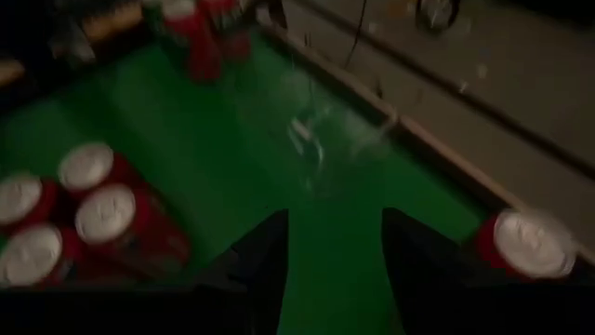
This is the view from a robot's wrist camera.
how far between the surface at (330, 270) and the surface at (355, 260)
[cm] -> The distance is about 3.1 centimetres.
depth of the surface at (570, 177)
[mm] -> Somewhere near 1262 millimetres.
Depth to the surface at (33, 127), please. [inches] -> It's about 20.3 inches away.
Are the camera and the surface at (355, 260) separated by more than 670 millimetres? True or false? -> false
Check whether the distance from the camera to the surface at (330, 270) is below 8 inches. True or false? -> false
